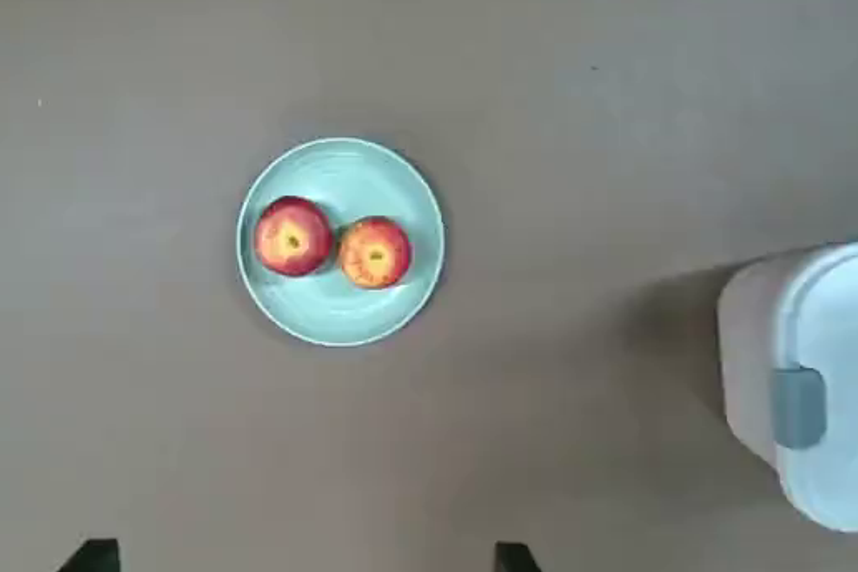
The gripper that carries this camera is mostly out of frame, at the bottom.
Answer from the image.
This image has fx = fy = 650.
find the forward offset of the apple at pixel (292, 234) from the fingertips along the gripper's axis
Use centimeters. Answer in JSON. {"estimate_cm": 43.1}
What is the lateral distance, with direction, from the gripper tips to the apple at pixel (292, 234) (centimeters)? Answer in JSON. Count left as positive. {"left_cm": 4.5}
